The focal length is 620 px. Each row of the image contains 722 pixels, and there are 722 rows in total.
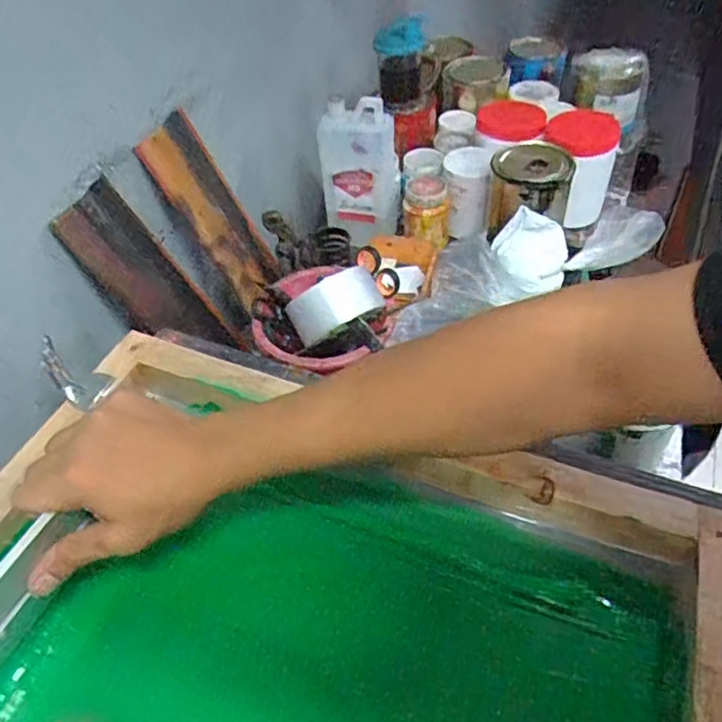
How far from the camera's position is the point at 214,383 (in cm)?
51.6

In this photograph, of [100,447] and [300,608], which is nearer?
[100,447]

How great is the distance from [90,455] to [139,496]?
39 mm

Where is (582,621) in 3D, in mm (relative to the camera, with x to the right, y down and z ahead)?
(146, 172, 408)

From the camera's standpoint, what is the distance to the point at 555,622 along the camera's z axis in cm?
41.2

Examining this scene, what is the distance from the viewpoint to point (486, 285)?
31.66 inches

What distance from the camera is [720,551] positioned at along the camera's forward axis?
0.399 metres

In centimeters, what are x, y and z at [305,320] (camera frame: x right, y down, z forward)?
(-5.6, -4.1, 63.0)

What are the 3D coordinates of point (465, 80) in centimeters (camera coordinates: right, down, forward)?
(16.6, -44.4, 98.1)

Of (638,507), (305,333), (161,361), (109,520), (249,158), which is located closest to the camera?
(109,520)

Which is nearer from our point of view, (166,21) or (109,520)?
(109,520)

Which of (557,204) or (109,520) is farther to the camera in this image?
(557,204)

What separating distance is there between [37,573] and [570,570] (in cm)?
34.4

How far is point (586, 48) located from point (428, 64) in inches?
10.13

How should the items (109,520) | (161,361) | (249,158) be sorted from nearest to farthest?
(109,520), (161,361), (249,158)

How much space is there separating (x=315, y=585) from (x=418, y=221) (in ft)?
1.903

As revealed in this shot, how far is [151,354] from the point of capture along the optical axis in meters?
0.533

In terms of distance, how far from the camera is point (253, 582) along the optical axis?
441 millimetres

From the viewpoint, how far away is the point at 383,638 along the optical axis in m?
0.419

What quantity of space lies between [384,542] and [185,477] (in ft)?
0.508

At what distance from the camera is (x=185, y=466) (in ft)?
1.264

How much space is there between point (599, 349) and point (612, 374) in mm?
13

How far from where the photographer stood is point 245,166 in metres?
0.915
